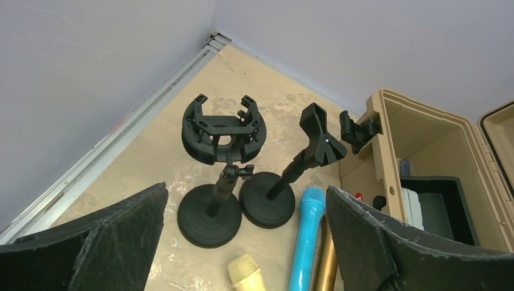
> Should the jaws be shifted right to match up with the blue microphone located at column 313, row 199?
Yes.
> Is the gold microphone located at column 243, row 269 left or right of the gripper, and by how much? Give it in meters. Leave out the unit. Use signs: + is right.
-0.018
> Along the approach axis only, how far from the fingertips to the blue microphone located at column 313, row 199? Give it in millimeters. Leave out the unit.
167
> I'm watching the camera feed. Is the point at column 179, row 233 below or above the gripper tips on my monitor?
Below.
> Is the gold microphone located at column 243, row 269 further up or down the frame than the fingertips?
Down.
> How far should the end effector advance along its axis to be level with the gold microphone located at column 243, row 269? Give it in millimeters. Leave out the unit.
40
